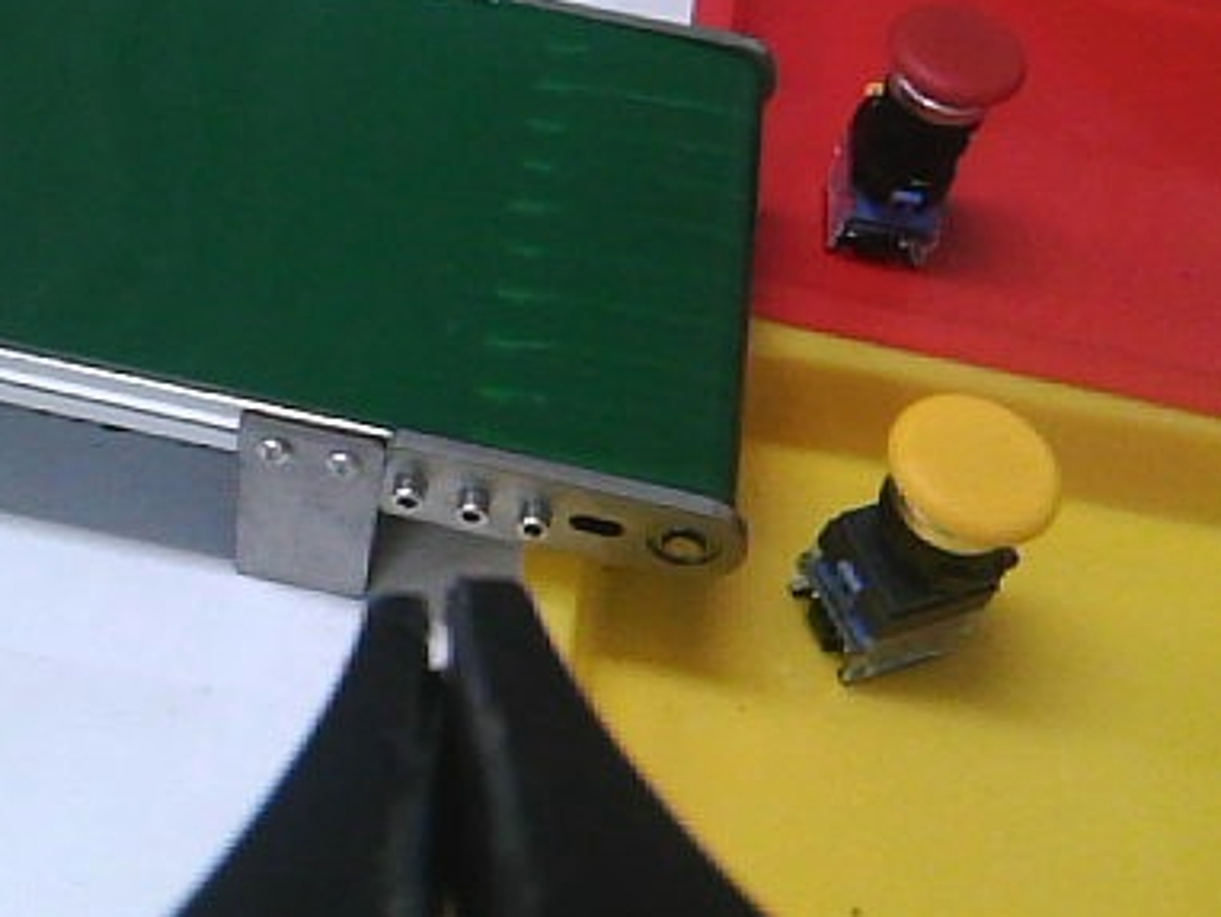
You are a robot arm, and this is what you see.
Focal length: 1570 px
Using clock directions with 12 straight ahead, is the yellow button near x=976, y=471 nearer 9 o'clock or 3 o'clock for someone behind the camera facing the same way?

3 o'clock.

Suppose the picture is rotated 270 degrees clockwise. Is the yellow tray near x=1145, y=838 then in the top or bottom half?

Top.

